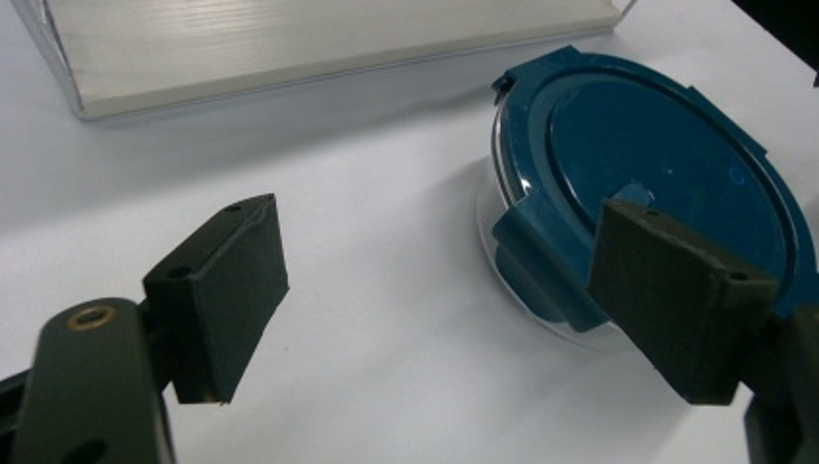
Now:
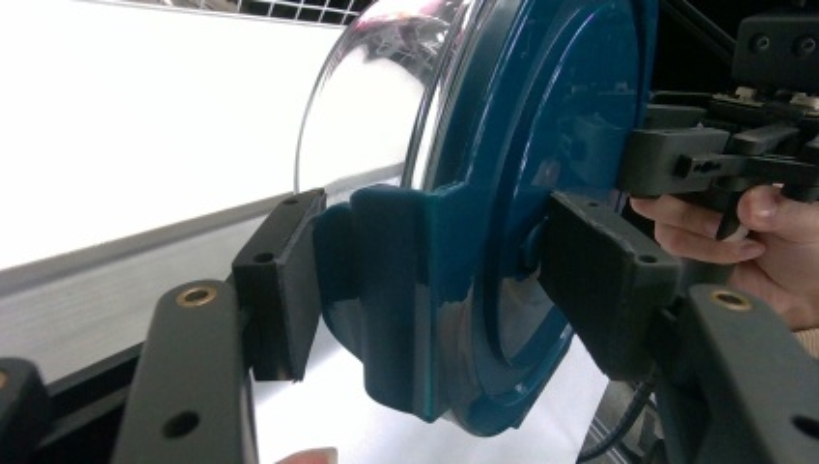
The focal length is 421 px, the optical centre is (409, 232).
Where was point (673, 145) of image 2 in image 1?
moved
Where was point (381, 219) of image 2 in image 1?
moved
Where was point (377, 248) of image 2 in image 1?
moved
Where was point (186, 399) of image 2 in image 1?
on the gripper
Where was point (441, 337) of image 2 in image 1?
moved
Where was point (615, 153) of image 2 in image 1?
moved
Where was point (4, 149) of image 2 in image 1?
out of view
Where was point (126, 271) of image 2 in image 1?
out of view
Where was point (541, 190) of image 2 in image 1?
moved
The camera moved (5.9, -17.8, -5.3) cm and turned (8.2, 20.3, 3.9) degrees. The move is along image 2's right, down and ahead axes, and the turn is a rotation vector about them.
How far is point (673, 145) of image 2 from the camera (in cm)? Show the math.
In image 1: it moved, so can't triangulate
Depth by eye ≈ 15.2 cm
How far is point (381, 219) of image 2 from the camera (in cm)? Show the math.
In image 1: it moved, so can't triangulate
Depth by eye ≈ 8.7 cm
